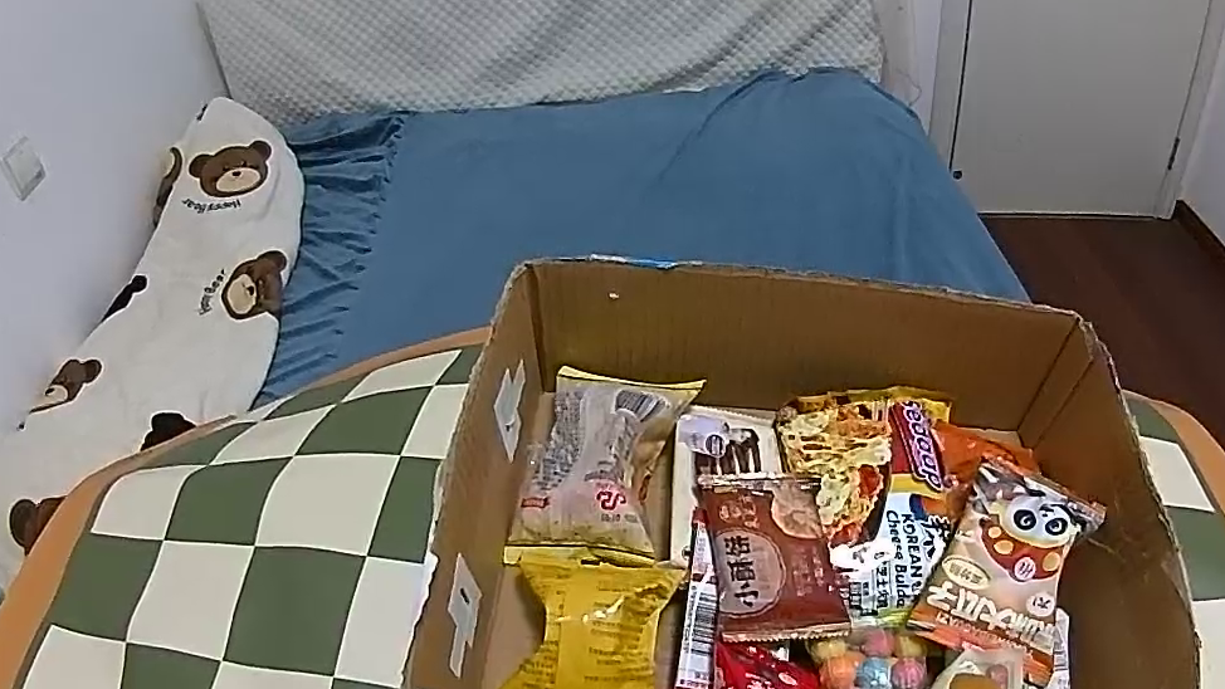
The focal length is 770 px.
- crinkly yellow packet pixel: (590, 645)
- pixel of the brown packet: (767, 561)
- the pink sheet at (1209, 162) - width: Not found.
